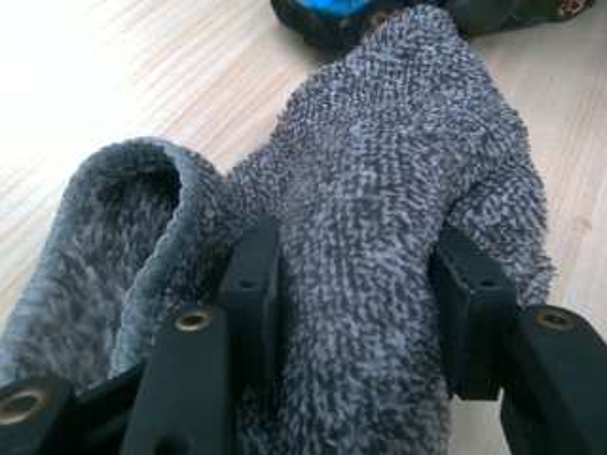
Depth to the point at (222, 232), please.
Depth: 3.9 in.
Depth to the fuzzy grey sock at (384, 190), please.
Depth: 3.3 in.
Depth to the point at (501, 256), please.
Depth: 3.6 in.
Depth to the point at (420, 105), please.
Depth: 3.9 in.
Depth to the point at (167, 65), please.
Depth: 6.7 in.
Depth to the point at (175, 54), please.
Depth: 6.8 in.
